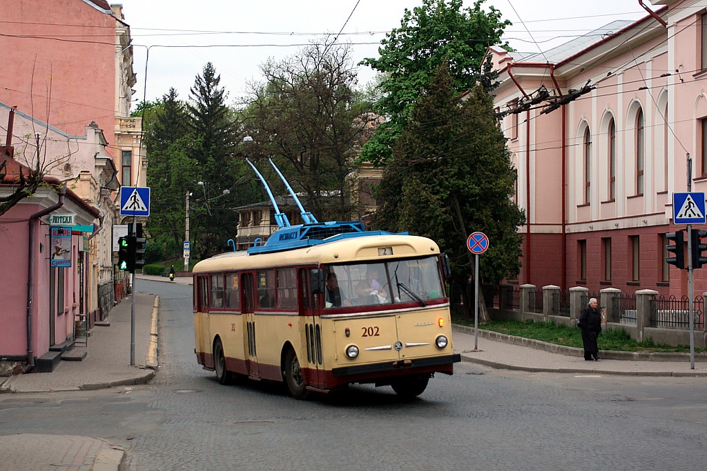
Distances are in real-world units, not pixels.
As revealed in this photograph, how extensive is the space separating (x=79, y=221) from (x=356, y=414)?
14.4 m

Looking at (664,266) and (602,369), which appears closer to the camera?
(602,369)

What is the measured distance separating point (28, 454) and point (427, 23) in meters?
38.3

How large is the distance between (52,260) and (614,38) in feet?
78.8

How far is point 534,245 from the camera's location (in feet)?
140

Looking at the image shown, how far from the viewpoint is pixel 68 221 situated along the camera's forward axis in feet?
66.1

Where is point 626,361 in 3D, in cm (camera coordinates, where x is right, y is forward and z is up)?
(637, 2152, -293)

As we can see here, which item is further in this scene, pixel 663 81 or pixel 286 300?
pixel 663 81

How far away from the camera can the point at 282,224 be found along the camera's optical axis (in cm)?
2166

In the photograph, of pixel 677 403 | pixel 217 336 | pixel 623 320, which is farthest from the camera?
pixel 623 320

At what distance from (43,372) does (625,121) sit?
2541cm

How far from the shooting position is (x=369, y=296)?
46.9 ft

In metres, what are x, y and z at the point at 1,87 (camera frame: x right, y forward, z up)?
(-16.24, 42.59, 6.85)

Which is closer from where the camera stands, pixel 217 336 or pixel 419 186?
pixel 217 336

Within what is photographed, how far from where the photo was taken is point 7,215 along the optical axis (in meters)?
19.2

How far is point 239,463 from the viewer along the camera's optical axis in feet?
31.9

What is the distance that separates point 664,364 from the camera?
20344 millimetres

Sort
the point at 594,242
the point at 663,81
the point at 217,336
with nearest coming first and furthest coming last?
the point at 217,336
the point at 663,81
the point at 594,242

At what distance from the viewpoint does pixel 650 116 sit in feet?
113

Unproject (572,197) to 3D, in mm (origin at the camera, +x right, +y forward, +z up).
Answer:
(9965, 41938, 1726)

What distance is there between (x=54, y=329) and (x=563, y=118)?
2712 centimetres

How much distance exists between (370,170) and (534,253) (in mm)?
19758

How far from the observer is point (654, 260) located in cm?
3388
